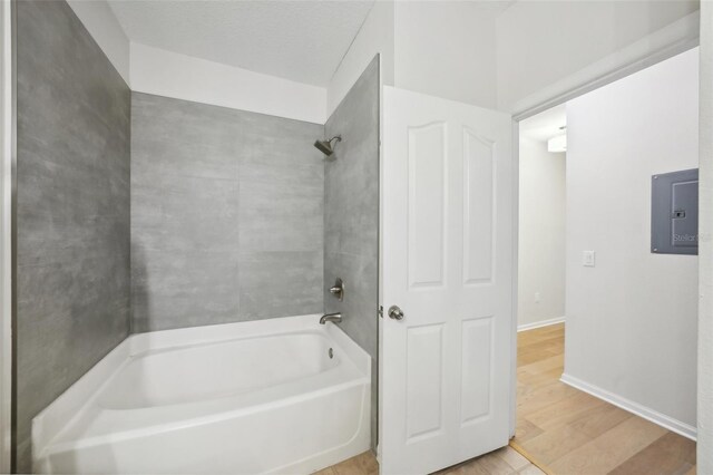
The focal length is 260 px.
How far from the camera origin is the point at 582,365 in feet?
7.04

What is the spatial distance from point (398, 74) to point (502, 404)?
6.13 ft

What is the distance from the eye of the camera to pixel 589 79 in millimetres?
1150

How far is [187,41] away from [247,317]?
1984mm

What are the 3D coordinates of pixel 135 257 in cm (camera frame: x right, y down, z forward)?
(-150, 13, 178)

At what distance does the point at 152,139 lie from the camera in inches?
71.7

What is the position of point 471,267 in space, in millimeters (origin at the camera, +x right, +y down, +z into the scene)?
(606, 155, 1387)

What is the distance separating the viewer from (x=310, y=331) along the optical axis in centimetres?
215

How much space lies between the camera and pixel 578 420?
5.77 feet

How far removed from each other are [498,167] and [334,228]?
1.15 m

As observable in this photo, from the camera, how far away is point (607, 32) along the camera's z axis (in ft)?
3.58

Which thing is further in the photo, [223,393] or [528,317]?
[528,317]

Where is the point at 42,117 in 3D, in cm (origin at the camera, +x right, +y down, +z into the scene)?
(-121, -46, 102)

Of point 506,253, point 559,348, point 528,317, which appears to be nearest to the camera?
point 506,253

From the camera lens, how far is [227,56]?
1917 millimetres

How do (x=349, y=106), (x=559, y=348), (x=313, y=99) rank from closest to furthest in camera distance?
(x=349, y=106) < (x=313, y=99) < (x=559, y=348)

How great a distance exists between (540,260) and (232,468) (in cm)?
393

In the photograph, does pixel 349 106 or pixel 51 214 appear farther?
pixel 349 106

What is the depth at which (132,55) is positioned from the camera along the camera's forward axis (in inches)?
70.2

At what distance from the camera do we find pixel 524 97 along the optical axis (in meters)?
1.42

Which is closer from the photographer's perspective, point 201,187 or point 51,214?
point 51,214

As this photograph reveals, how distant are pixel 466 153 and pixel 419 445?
148 centimetres

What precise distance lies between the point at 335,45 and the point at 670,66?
2.20 metres
